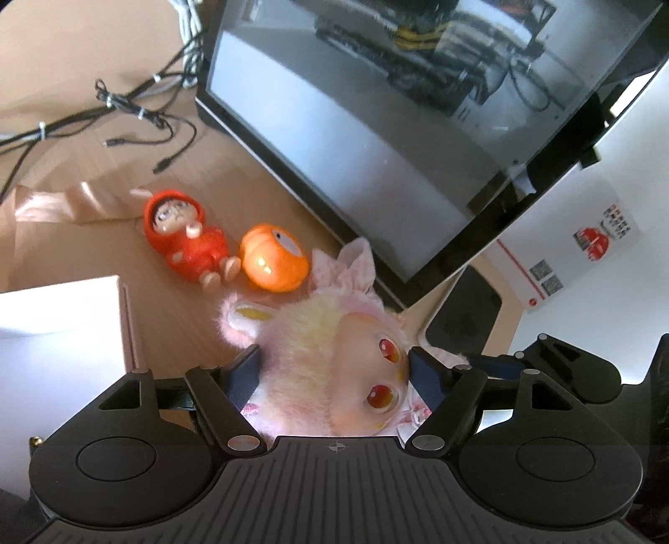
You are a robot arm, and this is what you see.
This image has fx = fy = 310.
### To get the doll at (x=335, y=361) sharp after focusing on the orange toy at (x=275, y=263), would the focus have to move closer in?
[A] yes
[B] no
A

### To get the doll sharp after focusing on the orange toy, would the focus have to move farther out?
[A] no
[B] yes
A

